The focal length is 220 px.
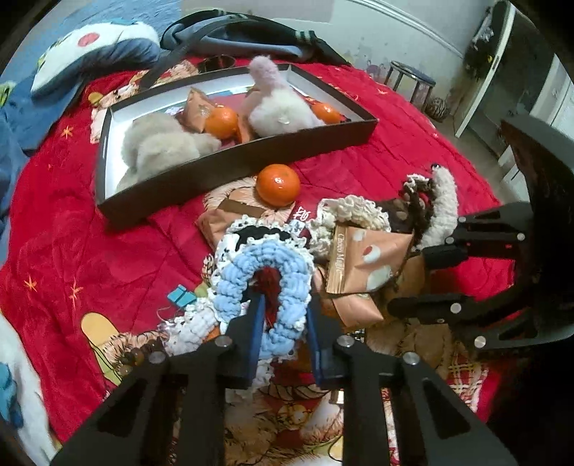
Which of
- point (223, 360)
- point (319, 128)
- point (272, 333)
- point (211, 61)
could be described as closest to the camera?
point (223, 360)

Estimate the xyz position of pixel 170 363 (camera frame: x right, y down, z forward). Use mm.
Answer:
(-41, 44, 63)

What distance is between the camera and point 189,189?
0.163 meters

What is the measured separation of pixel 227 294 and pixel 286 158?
14.5 cm

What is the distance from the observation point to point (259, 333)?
8.9 cm

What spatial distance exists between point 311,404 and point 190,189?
181mm

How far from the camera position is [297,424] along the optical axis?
4.12 inches

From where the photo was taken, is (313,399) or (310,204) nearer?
(313,399)

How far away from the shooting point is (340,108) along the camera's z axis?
0.256m

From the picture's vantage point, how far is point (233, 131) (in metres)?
0.196

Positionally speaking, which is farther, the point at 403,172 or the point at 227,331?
the point at 403,172

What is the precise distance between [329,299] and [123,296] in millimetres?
144

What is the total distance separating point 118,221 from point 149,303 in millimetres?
71

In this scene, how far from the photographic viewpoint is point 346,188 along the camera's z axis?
0.207m

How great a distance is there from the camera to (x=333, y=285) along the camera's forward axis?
0.121 metres

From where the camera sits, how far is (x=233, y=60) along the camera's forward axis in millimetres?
307

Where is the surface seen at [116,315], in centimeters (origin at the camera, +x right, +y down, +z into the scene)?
(-12.2, 5.5, 12.0)

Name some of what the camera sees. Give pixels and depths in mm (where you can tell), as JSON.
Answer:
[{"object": "dark shallow box", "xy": [229, 171], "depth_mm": 174}, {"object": "light blue knitted scrunchie", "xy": [264, 286], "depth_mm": 116}, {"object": "dark bag", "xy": [233, 32]}, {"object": "loose tangerine", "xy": [278, 183], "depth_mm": 169}]
